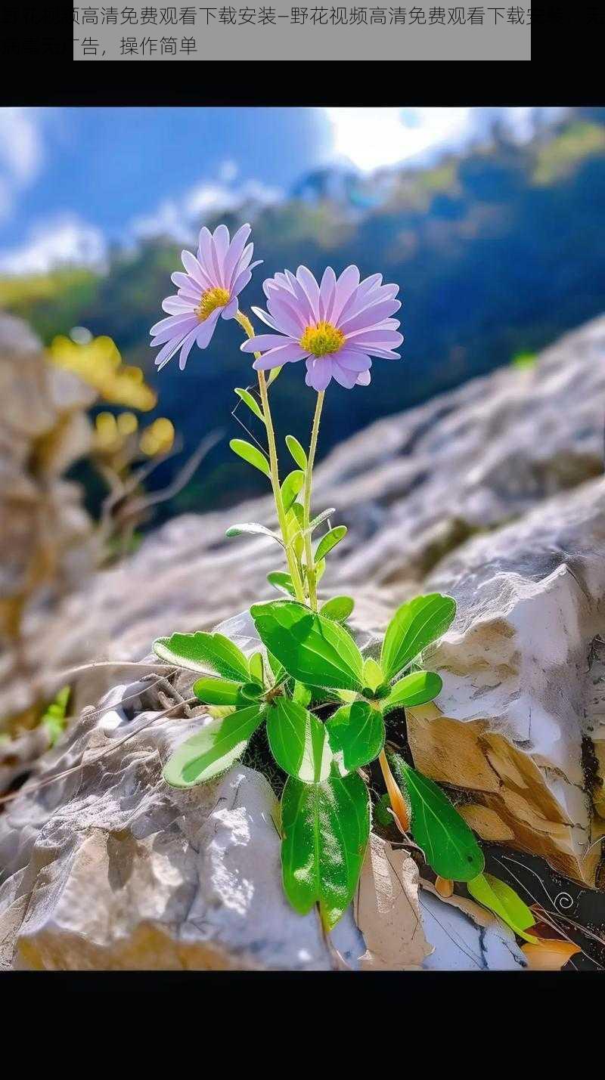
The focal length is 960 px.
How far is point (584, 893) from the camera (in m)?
0.247
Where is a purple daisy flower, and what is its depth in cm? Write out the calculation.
Pixel: (327, 324)
Endpoints: (243, 344), (396, 324)
Span in the image = sqrt((396 - 243)**2 + (344 - 324)**2) = 154 px
True span ~ 3.8 cm
Depth = focal length * true span / span in the image = 960 * 3.8 / 154 = 23.7 cm
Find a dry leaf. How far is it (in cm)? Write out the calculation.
Pixel: (390, 909)
Endpoints: (378, 836), (395, 970)
Span in the image = sqrt((395 - 378)**2 + (970 - 836)**2) = 135 px
True span ~ 3.2 cm
Depth = focal length * true span / span in the image = 960 * 3.2 / 135 = 22.8 cm
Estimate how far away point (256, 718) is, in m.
0.241
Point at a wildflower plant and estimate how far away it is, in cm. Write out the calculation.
Pixel: (302, 624)
Endpoints: (249, 230), (340, 916)
Span in the image = sqrt((340 - 249)**2 + (916 - 230)**2) = 692 px
True span ~ 17.2 cm
Depth = focal length * true span / span in the image = 960 * 17.2 / 692 = 23.9 cm
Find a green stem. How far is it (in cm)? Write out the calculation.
Pixel: (274, 465)
Endpoints: (242, 311), (298, 598)
Span in the image = sqrt((298 - 242)**2 + (598 - 311)**2) = 292 px
True span ~ 7.8 cm
Depth = focal length * true span / span in the image = 960 * 7.8 / 292 = 25.6 cm
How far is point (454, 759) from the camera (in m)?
0.249
